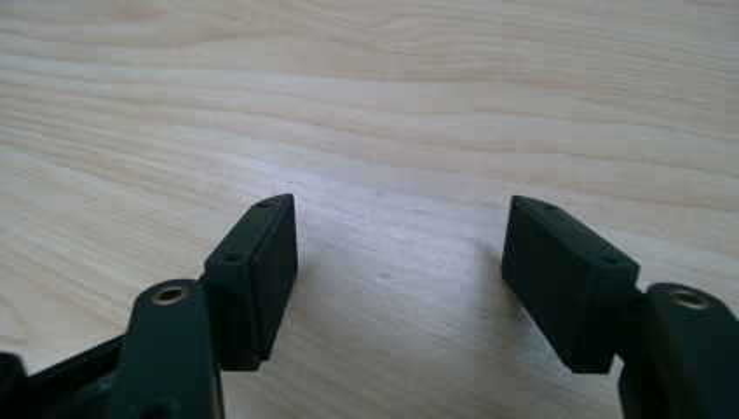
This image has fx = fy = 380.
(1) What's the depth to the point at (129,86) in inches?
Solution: 5.7
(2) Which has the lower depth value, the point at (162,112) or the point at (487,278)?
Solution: point at (487,278)
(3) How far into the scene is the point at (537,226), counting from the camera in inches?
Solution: 3.2
